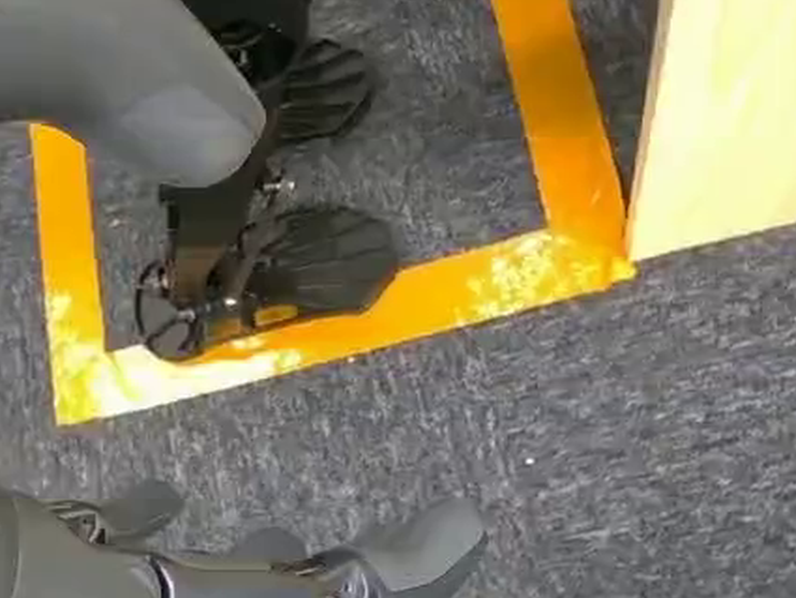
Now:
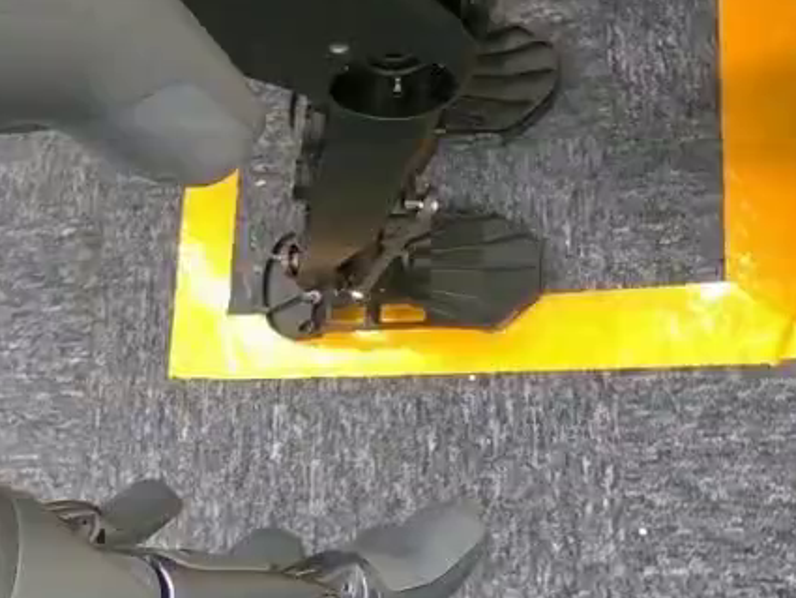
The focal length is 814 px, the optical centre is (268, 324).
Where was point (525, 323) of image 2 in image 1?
[387, 299]
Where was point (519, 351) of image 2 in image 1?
[388, 325]
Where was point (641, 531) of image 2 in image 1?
[528, 461]
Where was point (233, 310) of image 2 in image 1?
[110, 346]
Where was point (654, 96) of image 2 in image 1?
[455, 83]
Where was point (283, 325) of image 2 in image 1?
[164, 349]
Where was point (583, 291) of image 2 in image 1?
[432, 260]
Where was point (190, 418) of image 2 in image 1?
[87, 462]
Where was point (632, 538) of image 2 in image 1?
[522, 470]
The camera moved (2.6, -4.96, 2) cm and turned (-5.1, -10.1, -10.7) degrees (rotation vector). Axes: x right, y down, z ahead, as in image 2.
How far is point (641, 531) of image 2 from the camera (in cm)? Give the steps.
In image 1: (528, 461)
Lens distortion: small
Corrected for the turn = (528, 461) rotated by (5.1, 10.1, 10.7) degrees = (666, 457)
Shift in y = 457 − 531 = -74 px
Pixels from centre = 457 − 324 = 133 px
Depth = (focal length × move down − pixels from centre × move ahead) / shift = (814 × (-4.96) − 133 × 2) / (-74) = (-4037.44 − 266) / (-74) = -4303.44 / (-74) = 58.2 cm
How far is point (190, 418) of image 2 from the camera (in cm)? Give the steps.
In image 1: (87, 462)
Lens distortion: small
Corrected for the turn = (87, 462) rotated by (5.1, 10.1, 10.7) degrees = (219, 365)
Shift in y = 365 − 418 = -53 px
Pixels from centre = 365 − 324 = 41 px
Depth = (focal length × move down − pixels from centre × move ahead) / shift = (814 × (-4.96) − 41 × 2) / (-53) = (-4037.44 − 82) / (-53) = -4119.44 / (-53) = 77.7 cm
